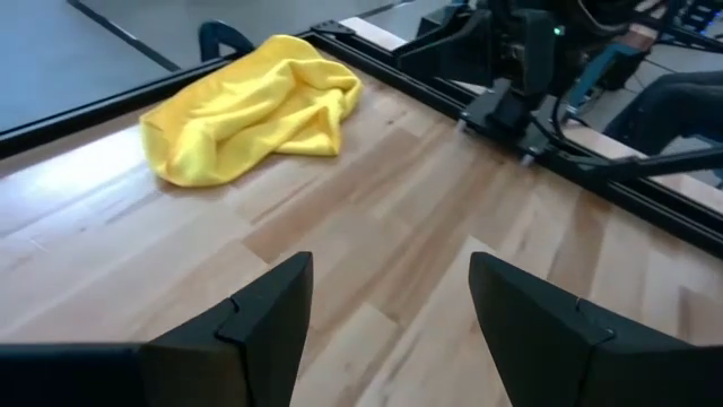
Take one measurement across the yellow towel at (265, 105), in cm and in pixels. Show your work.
Real size ≈ 29.5 cm
Edges: (142, 136), (359, 82)
Size in the image = √((359 − 142)² + (136 − 82)²) = 224 px
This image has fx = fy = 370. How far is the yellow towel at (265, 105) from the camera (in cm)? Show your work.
Distance from the camera = focal length × real size / size in the image = 370 × 29.5 / 224 = 48.7 cm
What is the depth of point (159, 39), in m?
2.326
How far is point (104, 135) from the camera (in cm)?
41.3
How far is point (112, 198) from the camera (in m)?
0.357
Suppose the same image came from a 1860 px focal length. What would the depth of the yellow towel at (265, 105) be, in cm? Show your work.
Distance from the camera = focal length × real size / size in the image = 1860 × 29.5 / 224 = 245.0 cm
